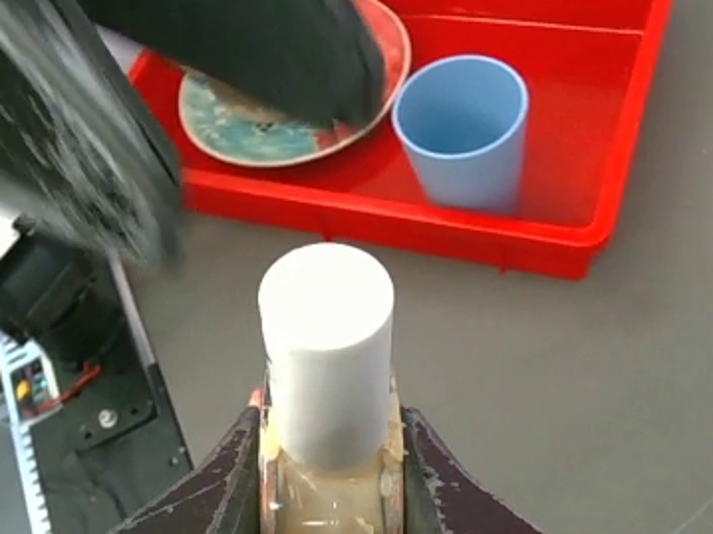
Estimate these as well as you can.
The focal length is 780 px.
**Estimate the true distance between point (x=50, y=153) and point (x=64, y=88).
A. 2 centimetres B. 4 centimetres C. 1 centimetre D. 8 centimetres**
C

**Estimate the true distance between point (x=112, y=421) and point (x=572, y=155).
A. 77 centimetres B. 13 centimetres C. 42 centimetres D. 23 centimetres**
C

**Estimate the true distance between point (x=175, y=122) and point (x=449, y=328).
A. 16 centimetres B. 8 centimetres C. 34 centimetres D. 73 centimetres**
C

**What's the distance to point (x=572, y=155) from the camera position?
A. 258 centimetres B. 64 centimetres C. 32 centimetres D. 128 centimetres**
B

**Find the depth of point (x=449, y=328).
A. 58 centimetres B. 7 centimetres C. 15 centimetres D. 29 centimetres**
A

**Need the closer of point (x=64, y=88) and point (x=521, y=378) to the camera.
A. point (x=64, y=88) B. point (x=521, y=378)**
A

